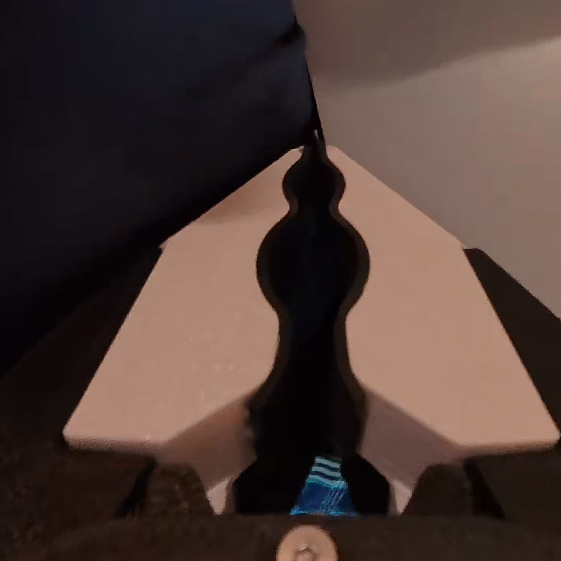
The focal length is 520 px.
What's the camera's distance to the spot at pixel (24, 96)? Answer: Along the camera's viewing axis, the spot at pixel (24, 96) is 8.7 cm out.
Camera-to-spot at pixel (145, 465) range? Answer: Looking through the camera, the spot at pixel (145, 465) is about 6.7 cm away.
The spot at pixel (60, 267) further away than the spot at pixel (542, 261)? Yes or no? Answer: no
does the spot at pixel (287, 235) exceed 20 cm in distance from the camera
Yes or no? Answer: no
